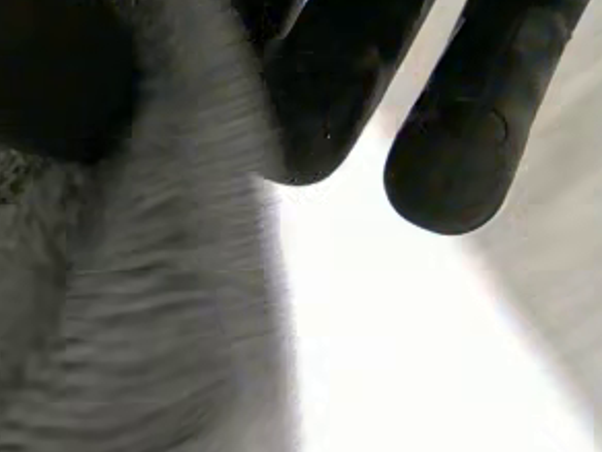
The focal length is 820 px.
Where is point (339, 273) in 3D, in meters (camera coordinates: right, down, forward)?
(0.022, 0.029, 0.501)

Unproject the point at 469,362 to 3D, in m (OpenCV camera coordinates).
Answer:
(0.105, 0.086, 0.532)

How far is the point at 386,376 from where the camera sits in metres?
0.467

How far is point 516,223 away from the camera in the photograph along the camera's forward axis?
0.585 meters

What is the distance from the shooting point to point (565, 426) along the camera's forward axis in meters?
0.558

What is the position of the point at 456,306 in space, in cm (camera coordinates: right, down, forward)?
(10.2, 5.4, 56.2)

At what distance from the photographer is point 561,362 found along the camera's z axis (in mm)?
561

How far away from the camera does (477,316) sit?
570mm

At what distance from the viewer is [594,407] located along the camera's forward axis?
548 mm

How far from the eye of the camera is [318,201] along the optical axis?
0.532 m

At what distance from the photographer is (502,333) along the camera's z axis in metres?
0.583

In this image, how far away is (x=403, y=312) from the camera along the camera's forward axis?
0.517 m
